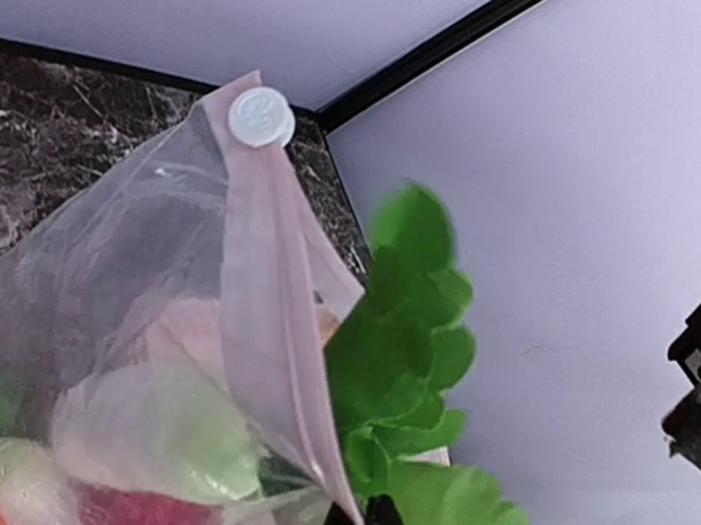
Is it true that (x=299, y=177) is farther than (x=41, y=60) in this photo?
Yes

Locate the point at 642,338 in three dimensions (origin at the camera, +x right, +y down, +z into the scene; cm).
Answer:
(38.7, 10.5, 63.8)

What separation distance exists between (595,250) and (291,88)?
479mm

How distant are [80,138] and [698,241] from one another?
71.8 centimetres

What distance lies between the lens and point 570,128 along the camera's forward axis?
0.68 metres

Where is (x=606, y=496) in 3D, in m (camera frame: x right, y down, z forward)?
(0.365, 0.340, 0.663)

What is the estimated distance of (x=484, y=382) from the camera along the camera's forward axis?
757mm

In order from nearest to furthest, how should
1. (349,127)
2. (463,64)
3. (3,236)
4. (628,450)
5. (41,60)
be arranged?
(3,236)
(41,60)
(628,450)
(463,64)
(349,127)

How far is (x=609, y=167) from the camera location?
0.65m

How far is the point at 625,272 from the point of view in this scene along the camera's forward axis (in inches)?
25.54

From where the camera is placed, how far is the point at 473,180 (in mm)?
755

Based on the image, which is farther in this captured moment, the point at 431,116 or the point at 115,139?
the point at 431,116

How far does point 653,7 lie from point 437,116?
363 millimetres

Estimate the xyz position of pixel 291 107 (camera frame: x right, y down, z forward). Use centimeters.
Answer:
(-8.8, -23.1, 77.5)

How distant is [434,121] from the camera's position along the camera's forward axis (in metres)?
0.78

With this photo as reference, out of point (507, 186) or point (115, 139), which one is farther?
point (507, 186)

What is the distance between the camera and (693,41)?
0.57 meters

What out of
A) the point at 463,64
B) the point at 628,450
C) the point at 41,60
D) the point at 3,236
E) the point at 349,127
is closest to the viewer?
the point at 3,236

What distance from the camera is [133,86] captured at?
0.51m

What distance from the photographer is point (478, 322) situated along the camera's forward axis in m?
0.76

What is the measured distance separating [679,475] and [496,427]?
0.28 m

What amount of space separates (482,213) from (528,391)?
26.4 cm

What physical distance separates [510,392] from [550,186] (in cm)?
29.7
